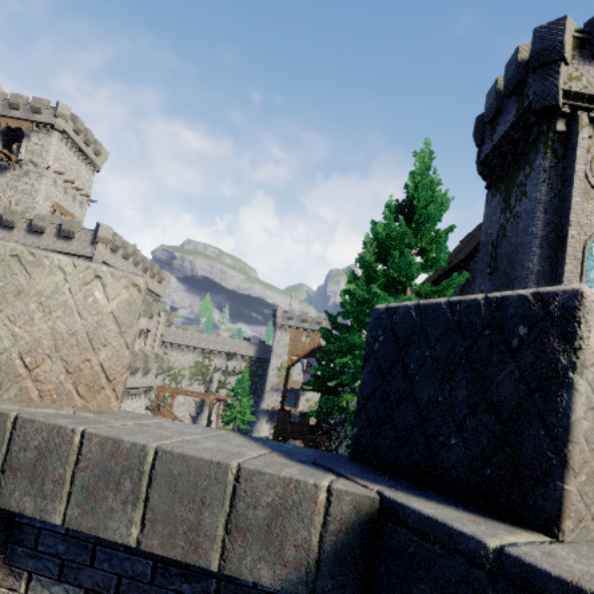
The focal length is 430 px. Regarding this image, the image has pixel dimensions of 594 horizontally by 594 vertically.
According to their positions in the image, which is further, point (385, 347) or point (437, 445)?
point (385, 347)

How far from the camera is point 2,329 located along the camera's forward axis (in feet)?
9.04

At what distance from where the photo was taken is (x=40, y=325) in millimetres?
2858

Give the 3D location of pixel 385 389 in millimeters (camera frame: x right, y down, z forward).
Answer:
(525, 556, 2461)

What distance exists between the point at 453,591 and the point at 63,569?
2.13 metres

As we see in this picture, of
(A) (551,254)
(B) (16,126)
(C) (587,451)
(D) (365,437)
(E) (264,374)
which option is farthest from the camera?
(E) (264,374)

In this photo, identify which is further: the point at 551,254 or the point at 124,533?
the point at 551,254

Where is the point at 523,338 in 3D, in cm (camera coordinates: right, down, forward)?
(98, 19, 179)

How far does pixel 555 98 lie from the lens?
18236mm

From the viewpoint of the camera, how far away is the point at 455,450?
1.93m

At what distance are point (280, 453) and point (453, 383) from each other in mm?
1072

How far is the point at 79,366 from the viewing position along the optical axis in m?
2.94

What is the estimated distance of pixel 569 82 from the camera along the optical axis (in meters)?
18.4

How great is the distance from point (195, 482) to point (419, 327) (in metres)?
1.42

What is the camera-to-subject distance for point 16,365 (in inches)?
109

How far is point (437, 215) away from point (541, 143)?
7.27 metres

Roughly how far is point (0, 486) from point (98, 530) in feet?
2.15

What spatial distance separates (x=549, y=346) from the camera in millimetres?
1689

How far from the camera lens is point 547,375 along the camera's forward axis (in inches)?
65.3

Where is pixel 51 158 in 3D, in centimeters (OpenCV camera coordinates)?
(-2899, -1604, 5386)

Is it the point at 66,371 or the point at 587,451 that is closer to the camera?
the point at 587,451

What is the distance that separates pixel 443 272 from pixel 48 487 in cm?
2770

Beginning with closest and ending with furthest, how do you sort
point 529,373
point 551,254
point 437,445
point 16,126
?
1. point 529,373
2. point 437,445
3. point 551,254
4. point 16,126
